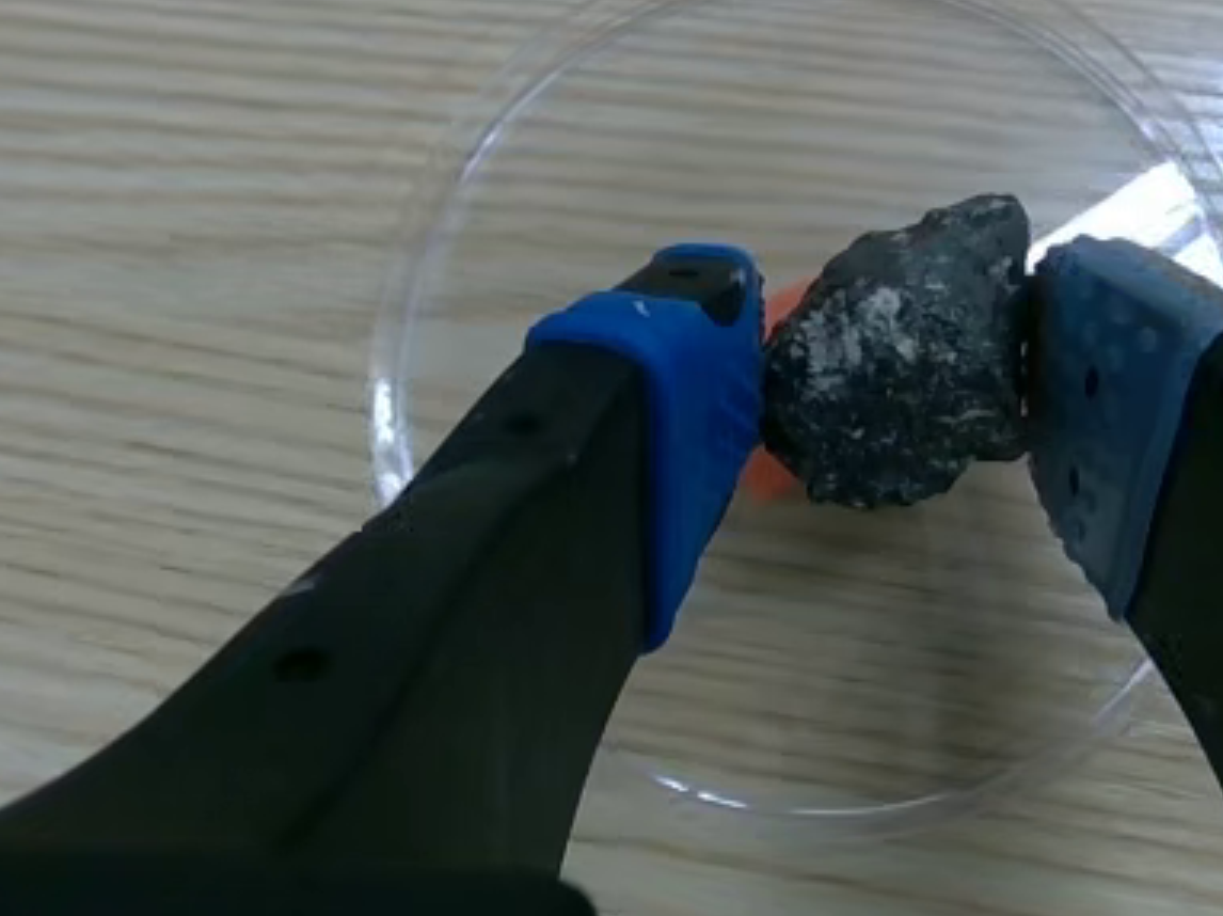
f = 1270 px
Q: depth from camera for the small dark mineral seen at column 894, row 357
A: Its depth is about 13.3 centimeters.
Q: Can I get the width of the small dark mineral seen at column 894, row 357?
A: Best guess: 2.8 centimeters.
